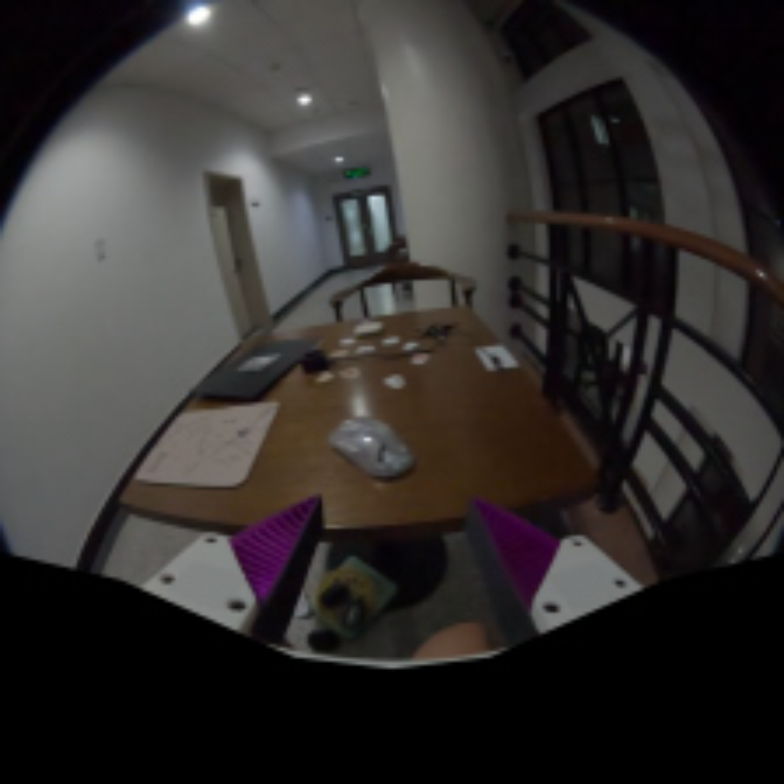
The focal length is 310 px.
> If both were the same real size, which would look bigger in the photo: the doorway or the light grey mouse?
(a) the light grey mouse
(b) the doorway
(a)
> If a sonar at the camera pinged, whose echo would come back last, the doorway or the light grey mouse?
(a) the doorway
(b) the light grey mouse
(a)
